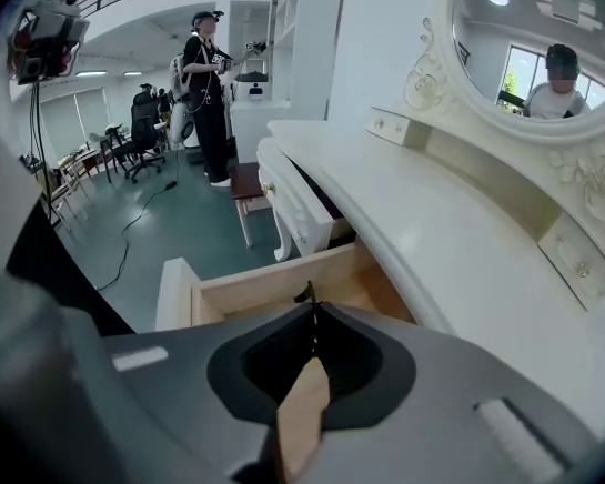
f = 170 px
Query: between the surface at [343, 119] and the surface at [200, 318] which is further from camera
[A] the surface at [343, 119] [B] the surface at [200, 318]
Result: A
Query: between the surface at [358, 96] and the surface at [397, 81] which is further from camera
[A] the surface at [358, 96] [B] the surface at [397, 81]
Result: A
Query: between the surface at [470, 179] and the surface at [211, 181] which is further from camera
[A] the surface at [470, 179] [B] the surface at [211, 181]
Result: B
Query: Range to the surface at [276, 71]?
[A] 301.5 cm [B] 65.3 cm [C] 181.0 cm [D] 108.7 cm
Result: D
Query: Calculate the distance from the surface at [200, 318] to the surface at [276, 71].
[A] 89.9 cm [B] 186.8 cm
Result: B
